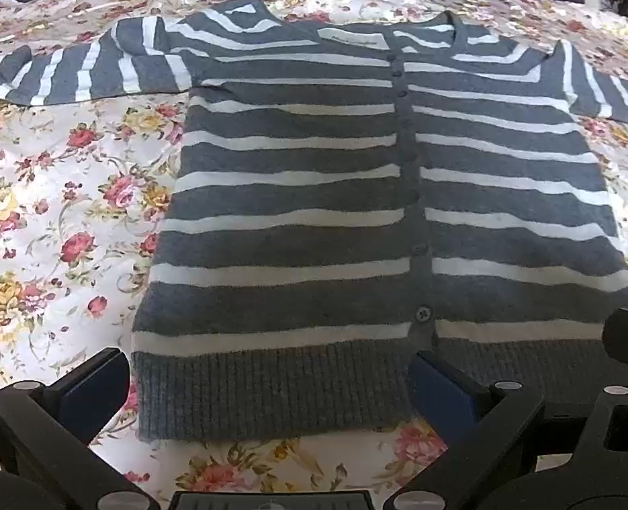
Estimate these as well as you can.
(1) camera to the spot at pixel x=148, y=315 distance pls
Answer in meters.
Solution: 0.249
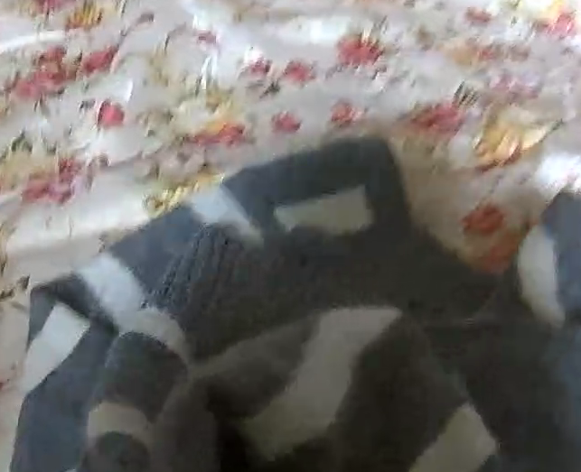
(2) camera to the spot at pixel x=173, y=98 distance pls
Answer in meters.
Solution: 0.293
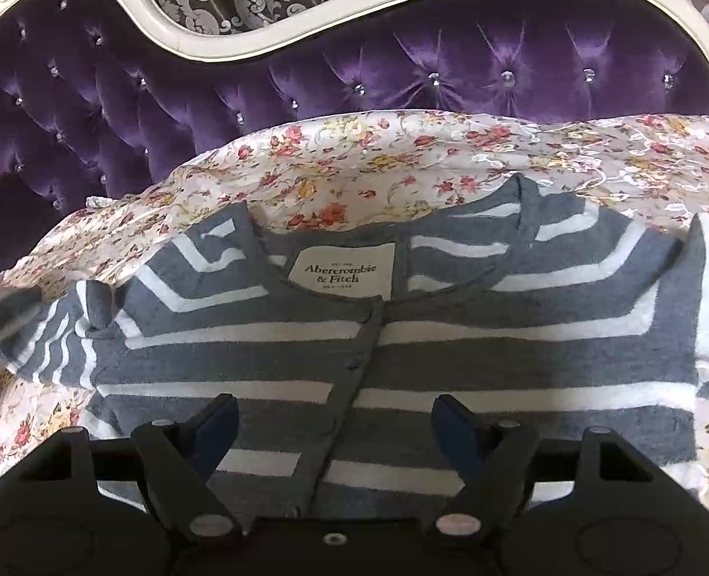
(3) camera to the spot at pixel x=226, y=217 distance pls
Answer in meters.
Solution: 0.341
